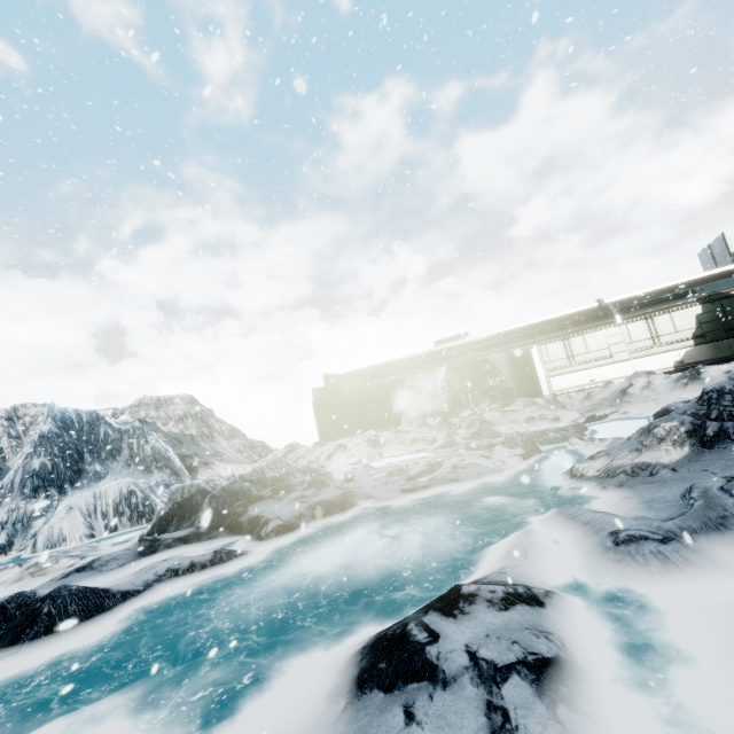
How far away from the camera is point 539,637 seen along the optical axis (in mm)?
2182

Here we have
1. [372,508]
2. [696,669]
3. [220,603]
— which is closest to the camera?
[696,669]

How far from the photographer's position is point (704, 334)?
16.4 metres

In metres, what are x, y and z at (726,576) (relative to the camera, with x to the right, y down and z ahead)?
(2.59, 1.51, 2.64)

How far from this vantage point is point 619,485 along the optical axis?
484cm

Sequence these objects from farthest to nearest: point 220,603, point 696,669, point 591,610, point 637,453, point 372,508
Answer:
1. point 372,508
2. point 637,453
3. point 220,603
4. point 591,610
5. point 696,669

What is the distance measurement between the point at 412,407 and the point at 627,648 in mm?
19569

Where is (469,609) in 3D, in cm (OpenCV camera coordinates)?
(67, 158, 240)

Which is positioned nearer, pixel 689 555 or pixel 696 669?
pixel 696 669

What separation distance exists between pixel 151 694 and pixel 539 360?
19864 mm

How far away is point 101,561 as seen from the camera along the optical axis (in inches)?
246

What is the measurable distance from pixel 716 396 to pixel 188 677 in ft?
22.3

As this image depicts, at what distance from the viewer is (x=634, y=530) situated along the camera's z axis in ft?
10.7

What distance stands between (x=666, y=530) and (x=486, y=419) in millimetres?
13014

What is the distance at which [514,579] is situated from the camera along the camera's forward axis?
2.98m

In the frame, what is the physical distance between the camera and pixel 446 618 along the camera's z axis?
2.34 metres

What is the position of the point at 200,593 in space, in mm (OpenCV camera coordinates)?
(-2158, 2929, 4746)

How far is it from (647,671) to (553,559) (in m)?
1.29

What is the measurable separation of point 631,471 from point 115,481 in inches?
532

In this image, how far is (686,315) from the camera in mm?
16750

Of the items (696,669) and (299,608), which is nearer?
(696,669)

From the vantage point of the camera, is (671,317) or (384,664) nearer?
(384,664)

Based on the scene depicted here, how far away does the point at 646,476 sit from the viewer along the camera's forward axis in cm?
475
